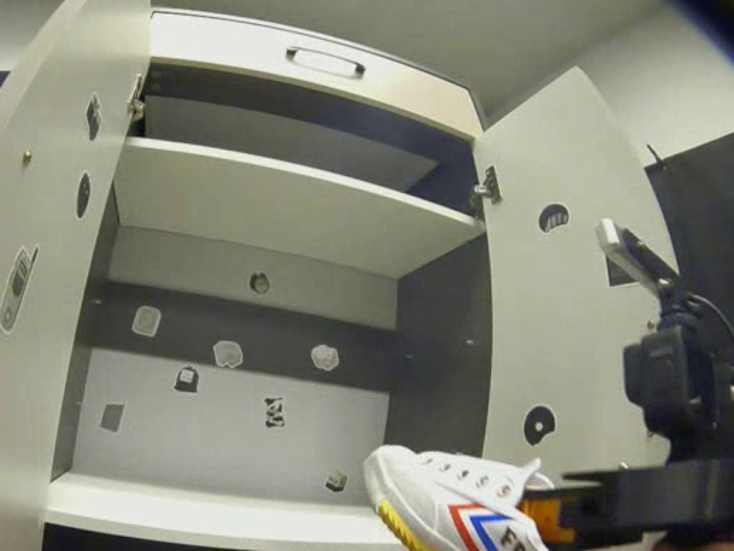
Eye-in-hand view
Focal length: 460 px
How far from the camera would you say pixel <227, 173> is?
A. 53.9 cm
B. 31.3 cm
A. 53.9 cm
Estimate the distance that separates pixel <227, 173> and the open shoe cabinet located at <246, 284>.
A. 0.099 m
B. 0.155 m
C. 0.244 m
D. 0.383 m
C. 0.244 m
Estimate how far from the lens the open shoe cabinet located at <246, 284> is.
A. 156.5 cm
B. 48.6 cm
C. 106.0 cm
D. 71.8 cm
D. 71.8 cm
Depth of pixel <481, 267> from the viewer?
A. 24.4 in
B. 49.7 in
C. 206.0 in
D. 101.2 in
A. 24.4 in
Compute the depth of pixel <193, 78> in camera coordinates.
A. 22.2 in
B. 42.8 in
A. 22.2 in
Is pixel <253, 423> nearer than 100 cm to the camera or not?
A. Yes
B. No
A. Yes
